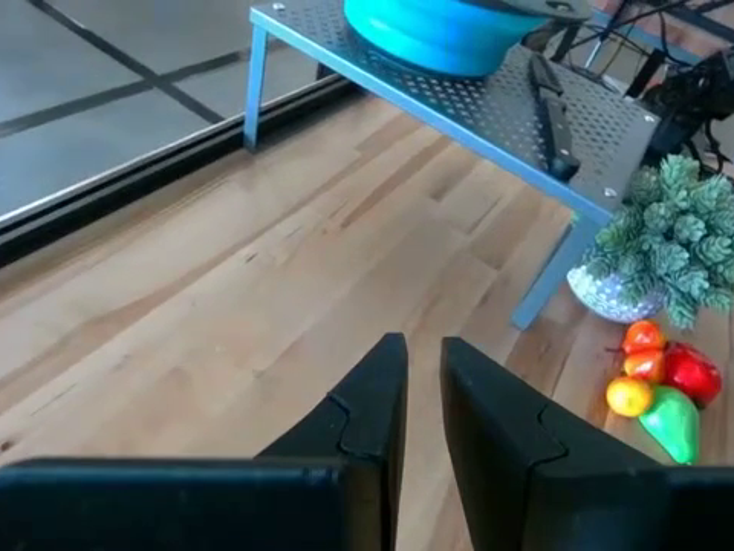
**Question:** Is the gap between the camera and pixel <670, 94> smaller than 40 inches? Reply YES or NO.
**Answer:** YES.

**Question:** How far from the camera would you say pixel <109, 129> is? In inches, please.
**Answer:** I'd say 71.8 inches.

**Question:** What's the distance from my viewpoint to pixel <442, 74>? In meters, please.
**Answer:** The camera is 0.387 meters from pixel <442, 74>.

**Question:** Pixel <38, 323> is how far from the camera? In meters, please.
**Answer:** About 0.318 meters.

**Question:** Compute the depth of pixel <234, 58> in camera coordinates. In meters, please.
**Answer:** The depth is 2.401 meters.

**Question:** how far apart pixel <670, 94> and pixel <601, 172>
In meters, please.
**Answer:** Estimated: 0.412 meters.

